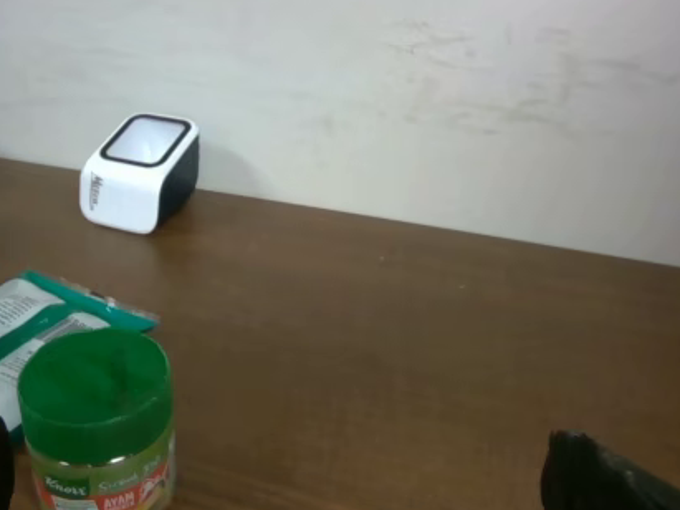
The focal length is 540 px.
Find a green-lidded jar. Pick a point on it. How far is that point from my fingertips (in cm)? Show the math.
Where the fingertips would meet: pixel (263, 458), depth ≈ 9.5 cm
Green-lidded jar: pixel (95, 378), depth ≈ 23.5 cm
Forward = object depth − fingertip depth = 23.5 − 9.5 = 14.0 cm
Right of the fingertips ≈ -7.4 cm
Down from the fingertips ≈ 1.6 cm
Total distance = √(forward² + right² + down²) = √(14.0² + (-7.4)² + 1.6²) = 15.9 cm
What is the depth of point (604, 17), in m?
0.48
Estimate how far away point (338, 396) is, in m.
0.36
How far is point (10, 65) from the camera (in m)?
0.64
